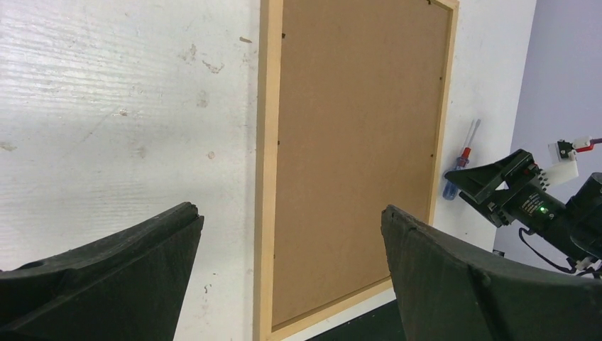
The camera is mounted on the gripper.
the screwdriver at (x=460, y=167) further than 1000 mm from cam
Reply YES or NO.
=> NO.
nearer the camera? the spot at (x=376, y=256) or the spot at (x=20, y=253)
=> The spot at (x=20, y=253).
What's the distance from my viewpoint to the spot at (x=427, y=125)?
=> 478 mm.
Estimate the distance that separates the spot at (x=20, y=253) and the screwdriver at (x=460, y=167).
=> 602 mm.
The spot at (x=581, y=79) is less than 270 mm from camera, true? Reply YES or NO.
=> NO.
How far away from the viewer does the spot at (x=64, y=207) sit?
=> 218 mm.
